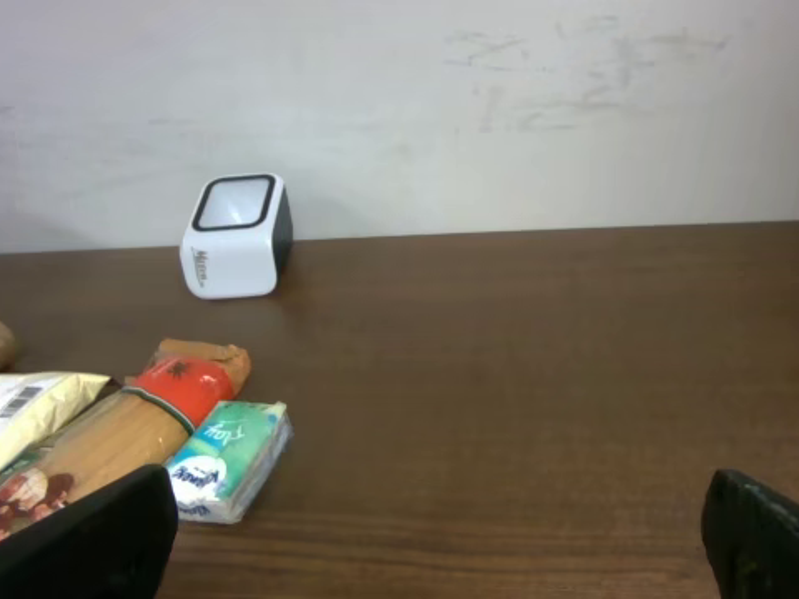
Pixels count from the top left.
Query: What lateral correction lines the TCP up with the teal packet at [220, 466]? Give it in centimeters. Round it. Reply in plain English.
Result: To line the gripper up with the teal packet at [220, 466], it needs to move 12 centimeters to the left.
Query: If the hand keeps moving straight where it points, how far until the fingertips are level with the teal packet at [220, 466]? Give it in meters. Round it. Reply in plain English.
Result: Projected onto the approach axis, the distance from the fingertips to the teal packet at [220, 466] comes to 0.16 meters.
